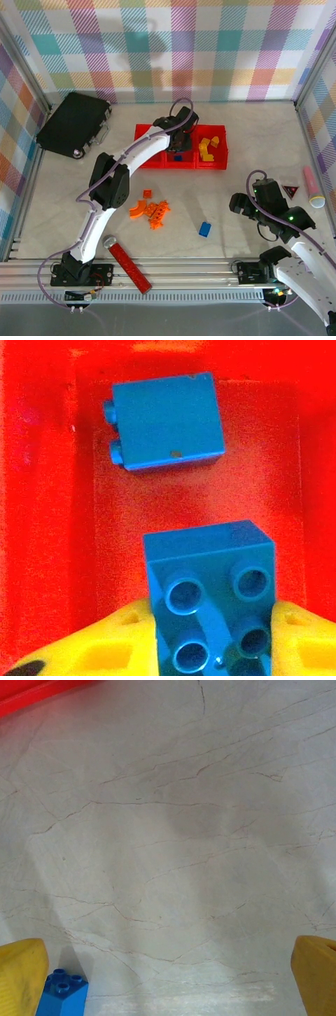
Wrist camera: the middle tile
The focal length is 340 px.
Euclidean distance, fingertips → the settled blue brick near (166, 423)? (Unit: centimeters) 7.3 centimeters
